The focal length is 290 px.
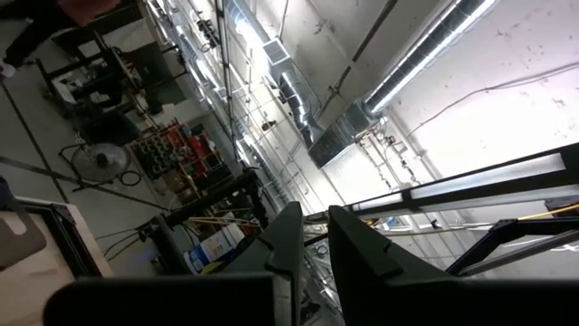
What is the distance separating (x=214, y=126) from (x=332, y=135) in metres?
2.50

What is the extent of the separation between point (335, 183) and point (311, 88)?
1.50 metres

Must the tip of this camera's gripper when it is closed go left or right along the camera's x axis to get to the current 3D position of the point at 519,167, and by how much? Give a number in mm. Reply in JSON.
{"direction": "right", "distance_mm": 1067}

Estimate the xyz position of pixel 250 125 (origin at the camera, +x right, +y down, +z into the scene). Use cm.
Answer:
(-76.7, -74.0, 536.7)

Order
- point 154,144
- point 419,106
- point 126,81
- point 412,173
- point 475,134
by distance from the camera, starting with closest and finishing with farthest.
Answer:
point 475,134
point 419,106
point 412,173
point 126,81
point 154,144

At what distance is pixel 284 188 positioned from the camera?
18.265 ft

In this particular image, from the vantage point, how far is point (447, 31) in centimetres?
170.5

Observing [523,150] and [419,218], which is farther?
[419,218]

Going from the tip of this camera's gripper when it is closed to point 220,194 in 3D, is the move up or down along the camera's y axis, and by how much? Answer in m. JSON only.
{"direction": "down", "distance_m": 0.103}

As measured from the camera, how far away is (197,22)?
486.5cm

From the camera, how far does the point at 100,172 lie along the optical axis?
10.168ft

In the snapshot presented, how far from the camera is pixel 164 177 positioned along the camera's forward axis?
4.62 metres

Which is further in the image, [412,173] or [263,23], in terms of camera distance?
[263,23]

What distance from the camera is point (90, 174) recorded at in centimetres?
302.1

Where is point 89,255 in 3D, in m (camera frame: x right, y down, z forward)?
(-0.534, 0.236, 0.763)

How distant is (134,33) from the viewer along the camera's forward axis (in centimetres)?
402.5

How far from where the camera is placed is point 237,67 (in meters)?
5.12

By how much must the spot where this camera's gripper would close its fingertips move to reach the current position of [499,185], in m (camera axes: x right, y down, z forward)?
(1.047, 0.079, 1.367)

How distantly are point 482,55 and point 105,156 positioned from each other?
3.57 meters

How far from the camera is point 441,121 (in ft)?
8.23

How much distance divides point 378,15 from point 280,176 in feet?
11.69

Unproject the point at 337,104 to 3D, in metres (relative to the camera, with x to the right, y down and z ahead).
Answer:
(0.570, -0.762, 3.650)

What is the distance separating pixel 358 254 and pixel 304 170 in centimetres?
520.6

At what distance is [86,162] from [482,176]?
11.420 feet

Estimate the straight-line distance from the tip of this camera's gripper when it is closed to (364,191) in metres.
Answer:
3.95

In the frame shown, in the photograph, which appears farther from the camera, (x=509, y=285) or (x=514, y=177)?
(x=514, y=177)

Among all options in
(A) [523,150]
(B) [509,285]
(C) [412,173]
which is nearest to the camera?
(B) [509,285]
